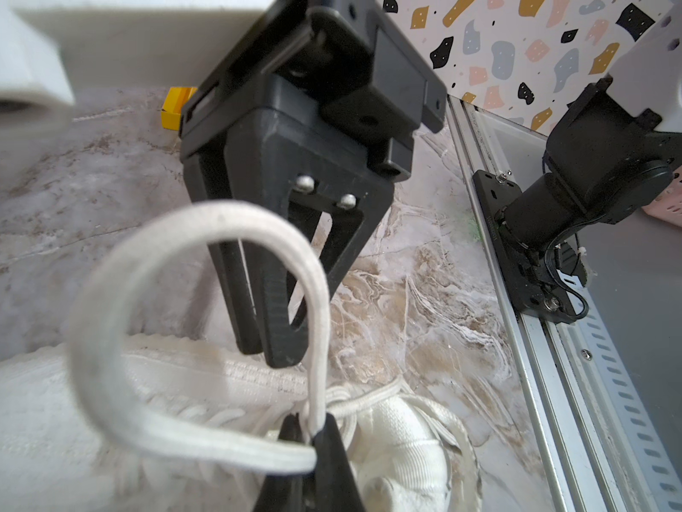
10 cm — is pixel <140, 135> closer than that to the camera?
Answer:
no
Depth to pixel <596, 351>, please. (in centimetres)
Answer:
Close to 31.4 cm.
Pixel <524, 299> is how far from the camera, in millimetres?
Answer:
Somewhere near 301 mm.
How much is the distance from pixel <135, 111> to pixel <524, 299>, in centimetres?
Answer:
40.9 cm or so.
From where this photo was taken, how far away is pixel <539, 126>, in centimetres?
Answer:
61.4 cm.
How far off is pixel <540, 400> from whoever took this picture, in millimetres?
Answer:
Estimated at 252 mm.
